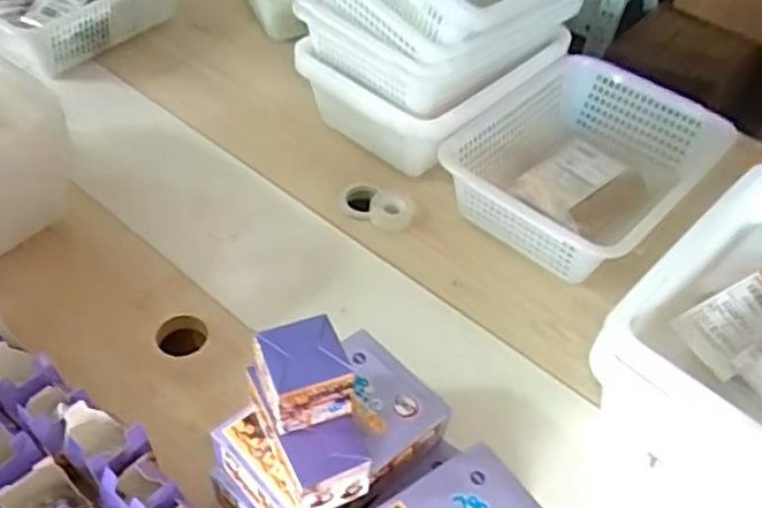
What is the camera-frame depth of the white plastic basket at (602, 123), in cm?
93.2
